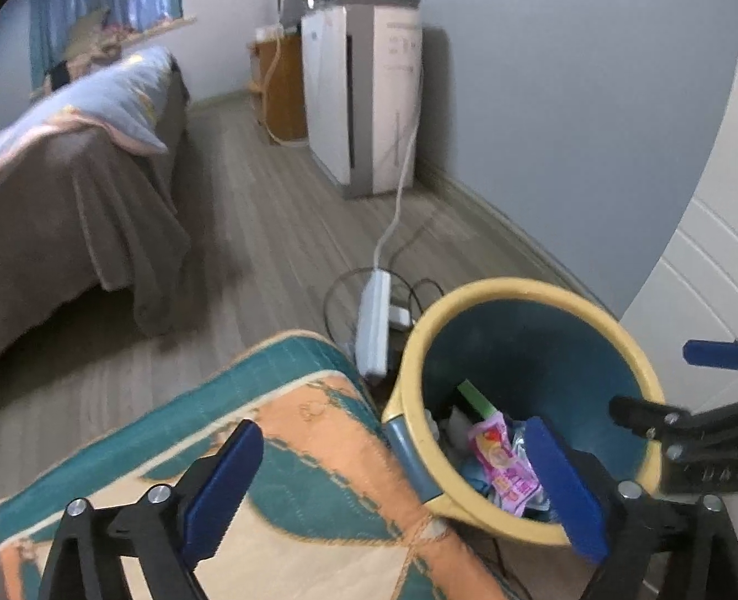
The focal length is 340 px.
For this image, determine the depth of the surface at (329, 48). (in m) Approximately 0.691 m.
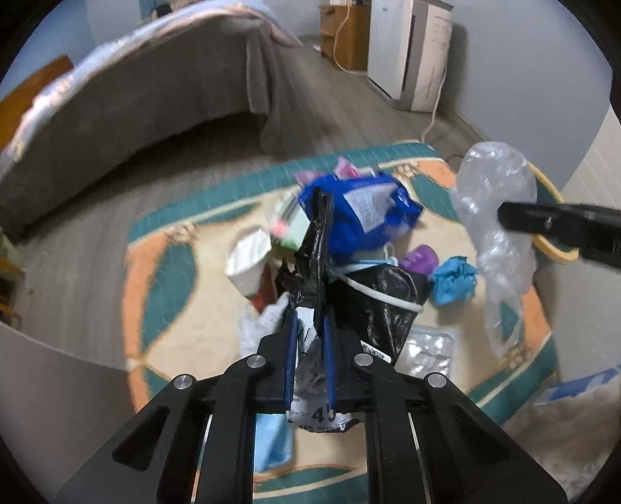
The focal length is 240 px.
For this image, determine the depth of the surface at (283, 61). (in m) Approximately 0.592 m.
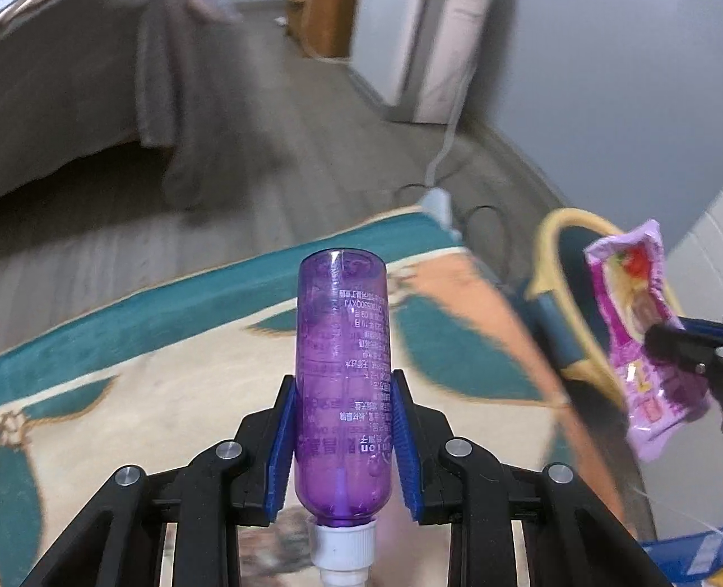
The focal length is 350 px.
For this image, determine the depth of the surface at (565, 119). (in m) Approximately 0.651 m.
